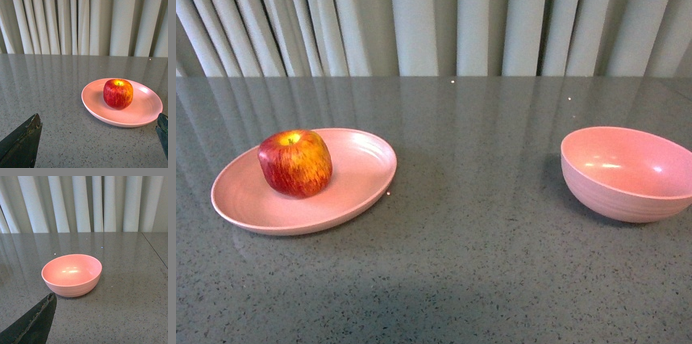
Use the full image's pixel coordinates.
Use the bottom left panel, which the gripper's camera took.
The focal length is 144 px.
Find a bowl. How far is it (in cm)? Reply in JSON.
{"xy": [72, 274], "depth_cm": 40.1}
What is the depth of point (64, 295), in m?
0.308
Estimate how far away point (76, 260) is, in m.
0.402
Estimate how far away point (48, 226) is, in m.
0.733
